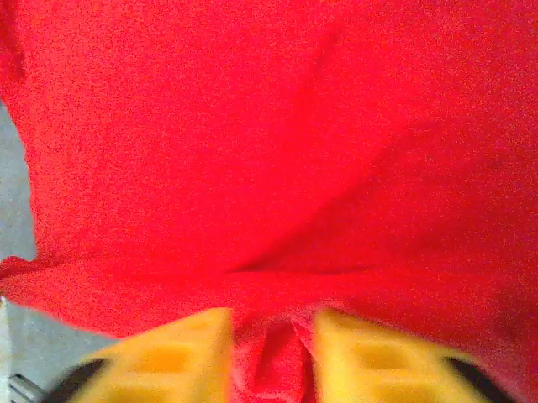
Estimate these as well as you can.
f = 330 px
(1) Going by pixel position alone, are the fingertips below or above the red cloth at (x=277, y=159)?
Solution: Below.
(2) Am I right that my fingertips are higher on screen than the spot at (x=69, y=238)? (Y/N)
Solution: N.
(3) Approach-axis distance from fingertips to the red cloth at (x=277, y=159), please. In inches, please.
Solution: Approx. 3.4 in.
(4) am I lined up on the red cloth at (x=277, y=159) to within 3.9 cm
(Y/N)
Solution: Y.
